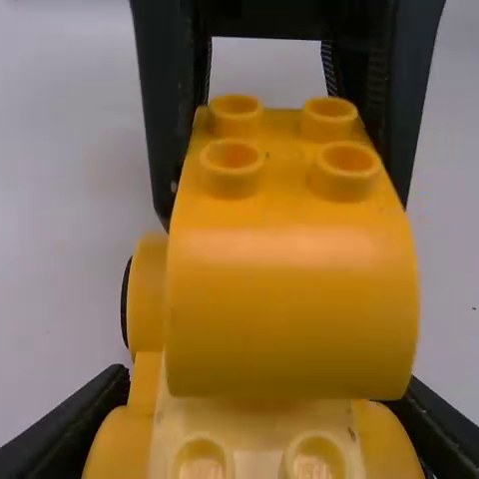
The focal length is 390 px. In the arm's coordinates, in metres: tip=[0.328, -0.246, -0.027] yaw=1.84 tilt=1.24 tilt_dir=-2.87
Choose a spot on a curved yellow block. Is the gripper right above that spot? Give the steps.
Curved yellow block: at (292, 311)
Spot straight below the gripper: (252, 384)
Error right in the image ≈ 0.006 m
Error up in the image ≈ -0.013 m, ignoring height (the point only appears above the landing spot because of the viewpoint)
Image right, in the arm's axes = (cos(yaw), sin(yaw)) = (cos(1.84), sin(1.84)) = (-0.266, 0.964)
Image up, in the arm's axes = (-sin(yaw), cos(yaw)) = (-0.964, -0.266)
Move = error right × image right + error up × image up = 0.006 × (-0.266, 0.964) + (-0.013) × (-0.964, -0.266) = (0.011, 0.009) m
Target = tip + move = (0.328, -0.246) + (0.011, 0.009) = (0.339, -0.237) m
Length of the move = √(0.011² + 0.009²) = 0.014 m
Lined up (within 0.02 m)? 0.014 < 0.02, so yes
